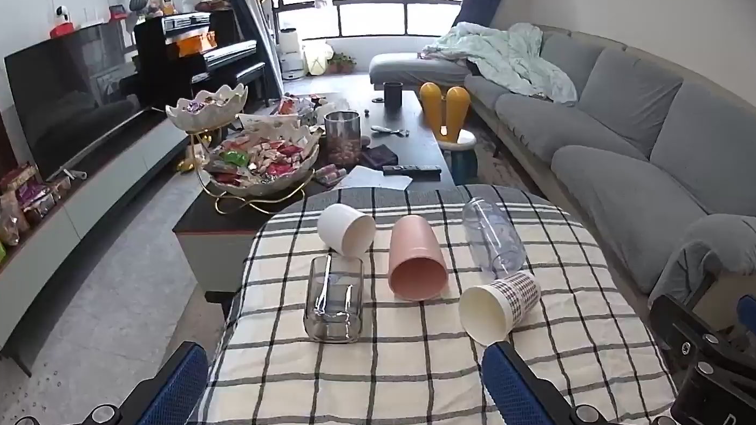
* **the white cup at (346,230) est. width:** 8.8 cm
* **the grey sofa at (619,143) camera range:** 109.1 cm
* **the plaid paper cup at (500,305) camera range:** 32.2 cm
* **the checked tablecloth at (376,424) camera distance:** 29.9 cm
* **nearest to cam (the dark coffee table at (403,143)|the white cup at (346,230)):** the white cup
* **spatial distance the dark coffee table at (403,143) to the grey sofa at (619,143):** 109.9 cm
